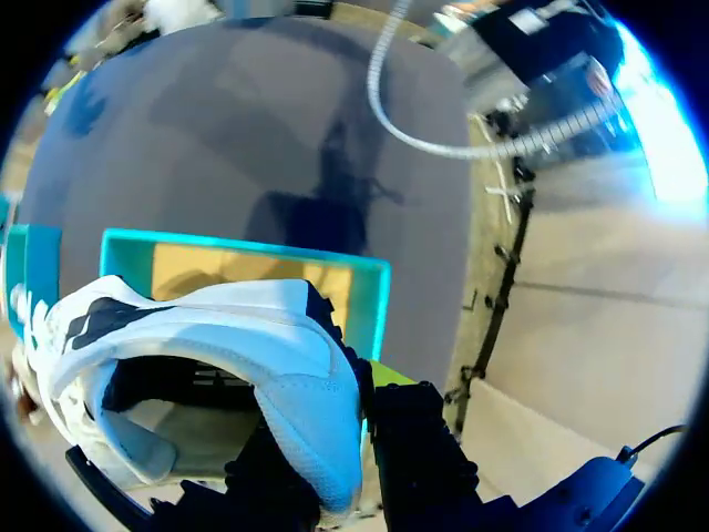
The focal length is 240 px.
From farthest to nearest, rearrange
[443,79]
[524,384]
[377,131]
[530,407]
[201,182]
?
[524,384], [530,407], [443,79], [377,131], [201,182]

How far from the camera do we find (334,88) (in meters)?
0.364

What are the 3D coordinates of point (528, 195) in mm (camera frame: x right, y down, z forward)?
(1393, -599, 1395)

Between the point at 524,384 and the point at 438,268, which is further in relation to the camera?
the point at 524,384

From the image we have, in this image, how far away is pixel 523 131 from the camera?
1.275m

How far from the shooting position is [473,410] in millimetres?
1240

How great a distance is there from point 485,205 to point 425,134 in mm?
1255

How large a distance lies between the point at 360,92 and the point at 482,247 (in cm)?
133.8

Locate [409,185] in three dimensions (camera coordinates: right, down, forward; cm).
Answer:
(10.5, -15.9, 40.7)

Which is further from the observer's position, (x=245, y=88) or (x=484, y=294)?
(x=484, y=294)

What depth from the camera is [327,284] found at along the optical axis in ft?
1.224

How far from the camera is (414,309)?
41.9cm

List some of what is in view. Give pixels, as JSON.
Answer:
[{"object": "shoe", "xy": [223, 345]}]

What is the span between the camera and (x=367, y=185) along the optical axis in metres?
0.388

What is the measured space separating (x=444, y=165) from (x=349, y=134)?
0.672 feet

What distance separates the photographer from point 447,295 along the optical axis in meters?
0.435

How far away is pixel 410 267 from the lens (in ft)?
1.354

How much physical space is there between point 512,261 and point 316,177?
1.550 m
